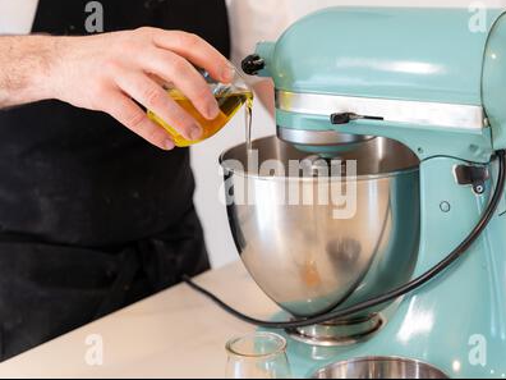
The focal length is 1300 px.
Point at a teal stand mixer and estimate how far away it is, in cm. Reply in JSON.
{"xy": [404, 191], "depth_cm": 136.3}
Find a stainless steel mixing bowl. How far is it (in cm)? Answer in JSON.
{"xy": [322, 227], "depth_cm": 134.5}
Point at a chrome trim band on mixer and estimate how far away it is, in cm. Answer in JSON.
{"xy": [386, 110], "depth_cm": 128.7}
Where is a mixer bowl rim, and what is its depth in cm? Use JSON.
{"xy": [318, 179], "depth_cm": 131.9}
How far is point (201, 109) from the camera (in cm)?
127.8
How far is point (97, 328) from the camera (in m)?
1.496
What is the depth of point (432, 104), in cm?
125.9
